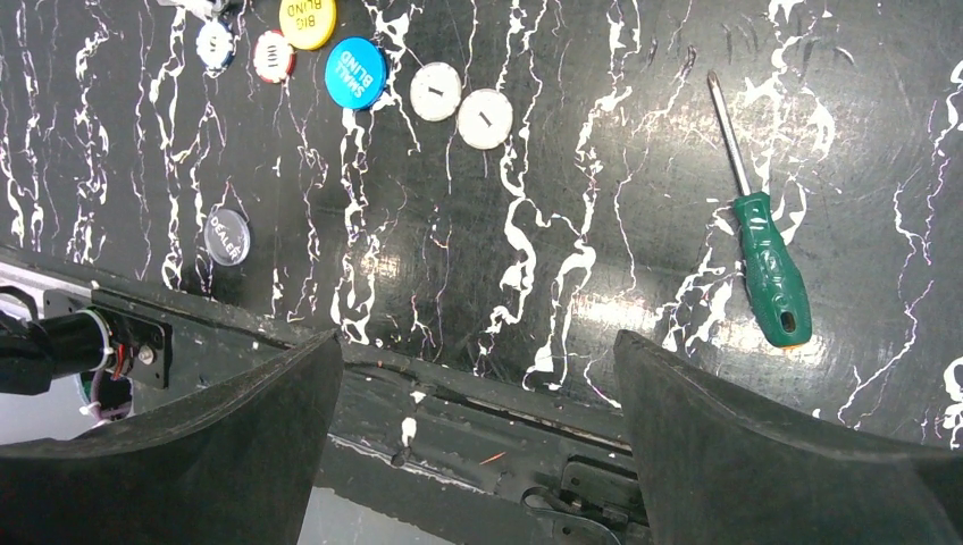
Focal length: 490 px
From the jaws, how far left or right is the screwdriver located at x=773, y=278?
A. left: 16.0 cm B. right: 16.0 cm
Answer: B
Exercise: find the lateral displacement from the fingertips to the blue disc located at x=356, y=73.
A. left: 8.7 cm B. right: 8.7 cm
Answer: A
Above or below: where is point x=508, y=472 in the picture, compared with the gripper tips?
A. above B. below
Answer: B
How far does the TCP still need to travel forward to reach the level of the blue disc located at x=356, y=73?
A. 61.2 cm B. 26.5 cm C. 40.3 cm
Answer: B
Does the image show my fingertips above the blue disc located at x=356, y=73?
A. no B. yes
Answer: A
